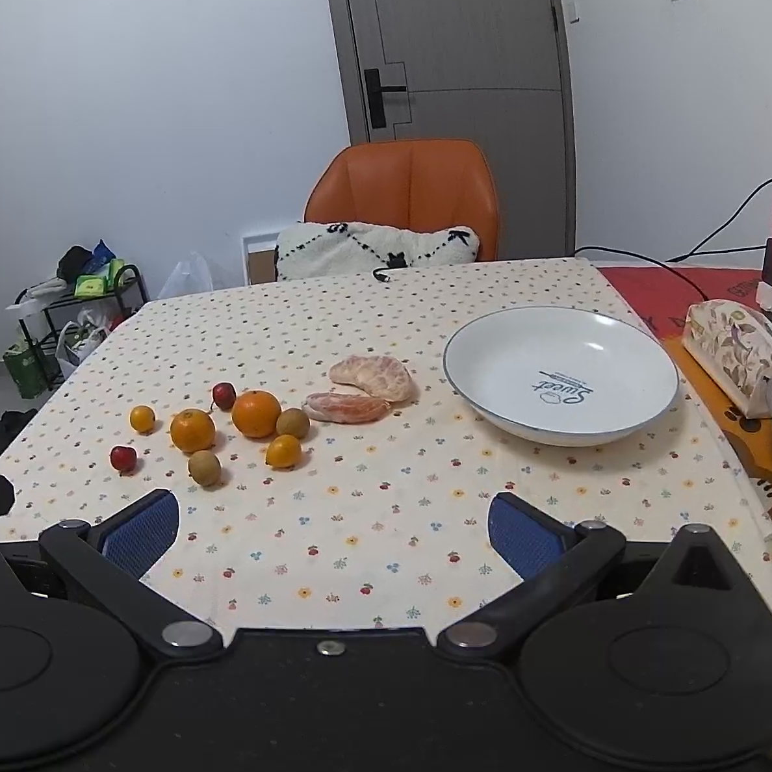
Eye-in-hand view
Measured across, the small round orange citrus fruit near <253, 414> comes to 4 cm.
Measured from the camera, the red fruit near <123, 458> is 39 cm away.
